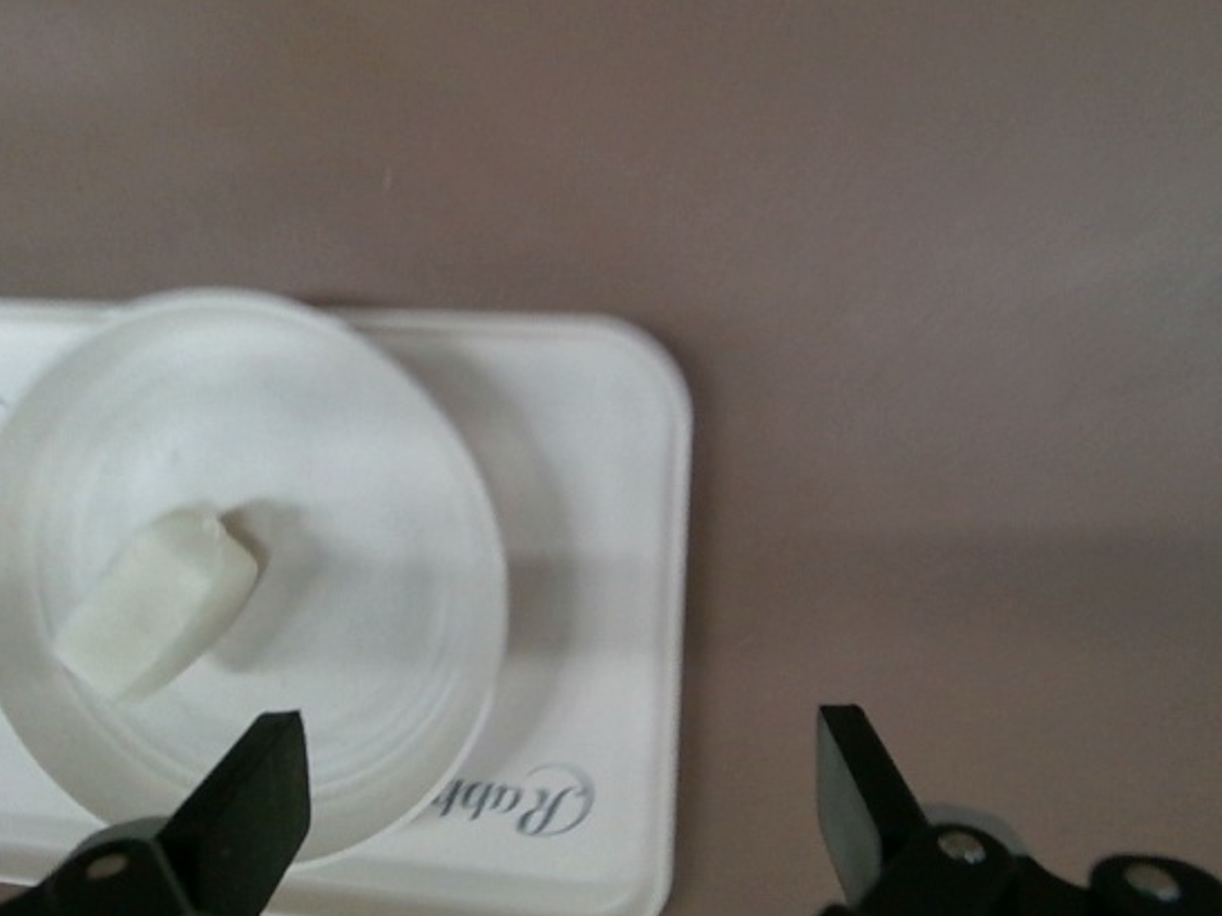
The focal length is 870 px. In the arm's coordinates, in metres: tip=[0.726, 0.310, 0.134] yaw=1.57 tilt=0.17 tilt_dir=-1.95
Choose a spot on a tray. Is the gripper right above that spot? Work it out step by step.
Tray: pixel (604, 537)
Where the gripper would land: (646, 562)
Gap right in the picture ≈ -0.014 m
Gap up in the picture ≈ 0.009 m
Picture right, in the arm's axes = (cos(yaw), sin(yaw)) = (cos(1.57), sin(1.57)) = (0.001, 1.000)
Picture up, in the arm's axes = (-sin(yaw), cos(yaw)) = (-1.000, 0.001)
Move = gap right · picture right + gap up · picture up = -0.014 · (0.001, 1.000) + 0.009 · (-1.000, 0.001) = (-0.009, -0.014) m
New position = tip + move = (0.726, 0.310) + (-0.009, -0.014) = (0.717, 0.296) m
Length of the move = √((-0.009)² + (-0.014)²) = 0.017 m
Lined up (within 0.02 m)? 0.017 < 0.02, so yes
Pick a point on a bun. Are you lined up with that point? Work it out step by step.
Bun: pixel (157, 602)
Where the gripper would land: (646, 562)
Gap right in the picture ≈ -0.153 m
Gap up in the picture ≈ -0.007 m
Picture right, in the arm's axes = (cos(yaw), sin(yaw)) = (cos(1.57), sin(1.57)) = (0.001, 1.000)
Picture up, in the arm's axes = (-sin(yaw), cos(yaw)) = (-1.000, 0.001)
Move = gap right · picture right + gap up · picture up = -0.153 · (0.001, 1.000) + (-0.007) · (-1.000, 0.001) = (0.007, -0.153) m
New position = tip + move = (0.726, 0.310) + (0.007, -0.153) = (0.733, 0.157) m
Length of the move = √(0.007² + (-0.153)²) = 0.153 m
Lined up (within 0.02 m)? 0.153 ≥ 0.02, so no
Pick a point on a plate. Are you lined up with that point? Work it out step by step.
Plate: pixel (347, 427)
Where the gripper would land: (646, 562)
Gap right in the picture ≈ -0.105 m
Gap up in the picture ≈ 0.046 m
Picture right, in the arm's axes = (cos(yaw), sin(yaw)) = (cos(1.57), sin(1.57)) = (0.001, 1.000)
Picture up, in the arm's axes = (-sin(yaw), cos(yaw)) = (-1.000, 0.001)
Move = gap right · picture right + gap up · picture up = -0.105 · (0.001, 1.000) + 0.046 · (-1.000, 0.001) = (-0.046, -0.105) m
New position = tip + move = (0.726, 0.310) + (-0.046, -0.105) = (0.680, 0.205) m
Length of the move = √((-0.046)² + (-0.105)²) = 0.115 m
Lined up (within 0.02 m)? 0.115 ≥ 0.02, so no
